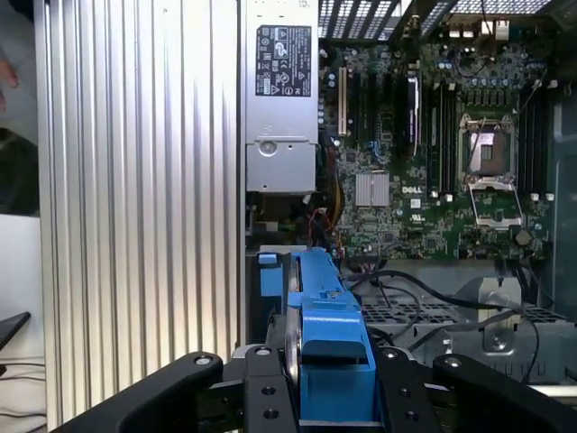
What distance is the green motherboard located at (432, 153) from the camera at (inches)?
18.9 inches
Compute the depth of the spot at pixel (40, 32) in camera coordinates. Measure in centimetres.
50.4 centimetres
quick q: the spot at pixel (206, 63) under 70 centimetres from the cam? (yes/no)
yes
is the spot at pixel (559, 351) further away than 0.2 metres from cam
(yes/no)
yes
